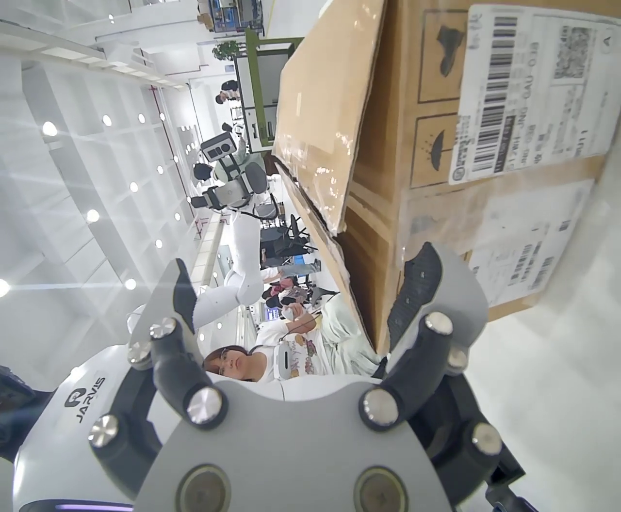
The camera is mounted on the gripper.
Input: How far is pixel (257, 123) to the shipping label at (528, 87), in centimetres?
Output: around 185.4 cm
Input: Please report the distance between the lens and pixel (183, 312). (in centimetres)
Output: around 9.3 cm
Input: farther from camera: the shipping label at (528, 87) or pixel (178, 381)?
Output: the shipping label at (528, 87)
